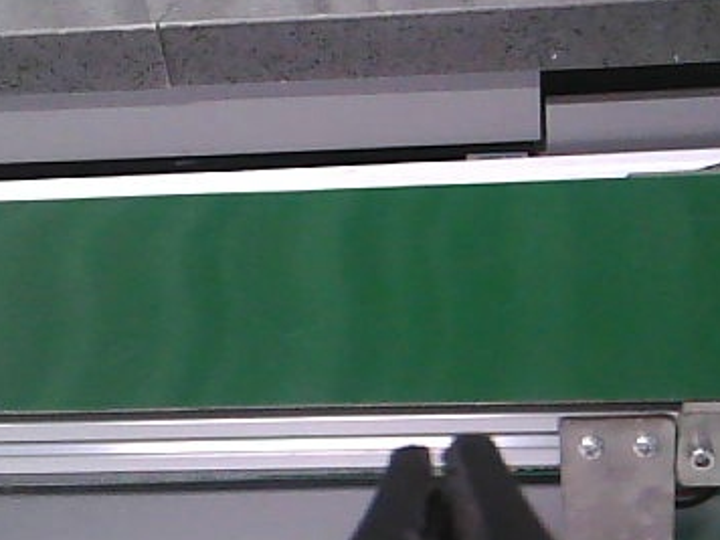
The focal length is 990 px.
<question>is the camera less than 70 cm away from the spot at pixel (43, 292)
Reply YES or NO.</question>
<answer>YES</answer>
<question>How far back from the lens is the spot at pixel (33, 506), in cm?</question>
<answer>About 38.7 cm</answer>
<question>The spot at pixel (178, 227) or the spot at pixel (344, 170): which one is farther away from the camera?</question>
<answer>The spot at pixel (344, 170)</answer>
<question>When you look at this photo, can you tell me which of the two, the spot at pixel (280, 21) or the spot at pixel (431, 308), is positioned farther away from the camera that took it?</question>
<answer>The spot at pixel (280, 21)</answer>
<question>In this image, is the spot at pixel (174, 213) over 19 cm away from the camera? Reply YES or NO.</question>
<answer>YES</answer>
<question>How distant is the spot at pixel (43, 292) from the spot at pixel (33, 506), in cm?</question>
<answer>About 8.0 cm</answer>
